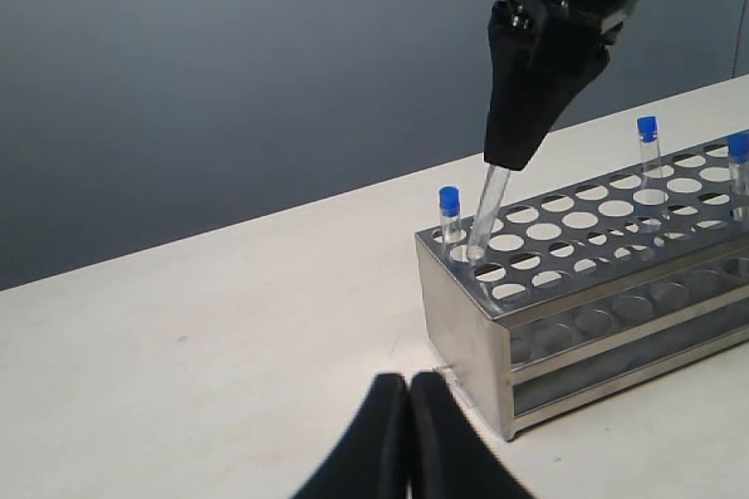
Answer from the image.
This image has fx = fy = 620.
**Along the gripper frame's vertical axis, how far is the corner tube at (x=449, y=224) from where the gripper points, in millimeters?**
It's 45 millimeters down in the gripper's frame.

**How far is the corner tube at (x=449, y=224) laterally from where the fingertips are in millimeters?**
Estimate: 29 millimeters to the right.

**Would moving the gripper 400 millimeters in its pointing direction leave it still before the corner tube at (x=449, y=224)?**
no

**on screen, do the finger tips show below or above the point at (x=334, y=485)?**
The finger tips appear above the point at (x=334, y=485) in the image.

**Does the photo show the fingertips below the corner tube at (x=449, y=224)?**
Yes.

